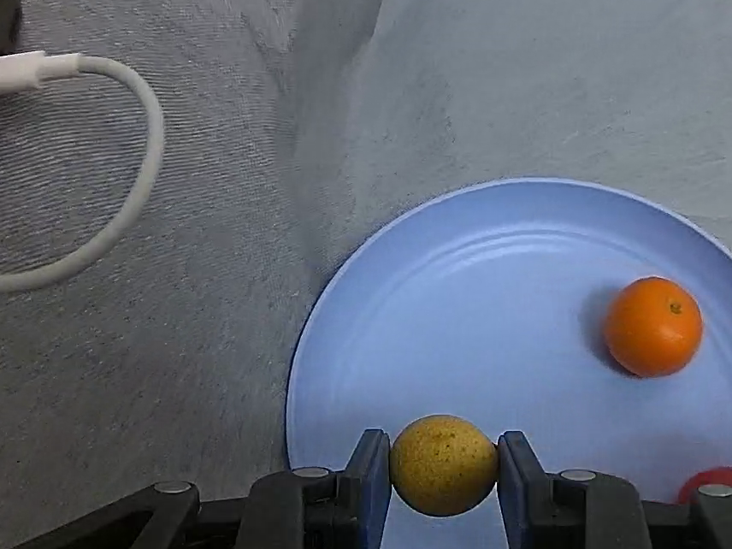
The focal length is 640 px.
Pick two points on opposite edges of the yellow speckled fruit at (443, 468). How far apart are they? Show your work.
Real span ≈ 2.3 cm
Opposite edges: (443, 415), (443, 516)
Apparent span = 516 - 415 = 101 px
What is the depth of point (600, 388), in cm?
23.8
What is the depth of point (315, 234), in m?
0.244
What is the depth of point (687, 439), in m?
0.228
